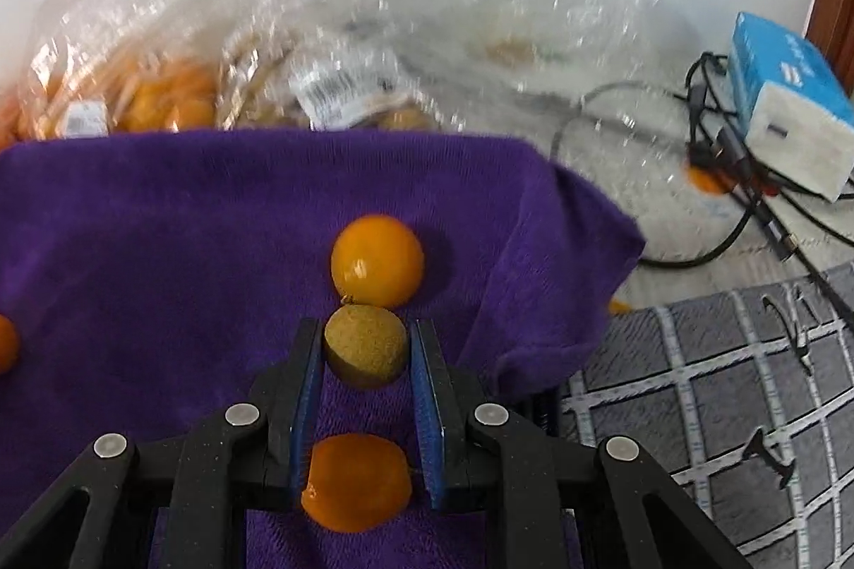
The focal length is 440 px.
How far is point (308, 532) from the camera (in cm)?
11.1
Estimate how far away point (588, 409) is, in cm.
12.9
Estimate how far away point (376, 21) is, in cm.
21.0
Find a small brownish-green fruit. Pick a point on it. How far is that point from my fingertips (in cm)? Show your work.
Where the fingertips would meet: at (369, 341), depth ≈ 12.9 cm
Small brownish-green fruit: at (365, 346), depth ≈ 10.6 cm
Forward = object depth - fingertip depth = 10.6 - 12.9 = -2.3 cm
Right of the fingertips ≈ -0.1 cm
Down from the fingertips ≈ -0.5 cm
Total distance = √(forward² + right² + down²) = √((-2.3)² + (-0.1)² + (-0.5)²) = 2.4 cm
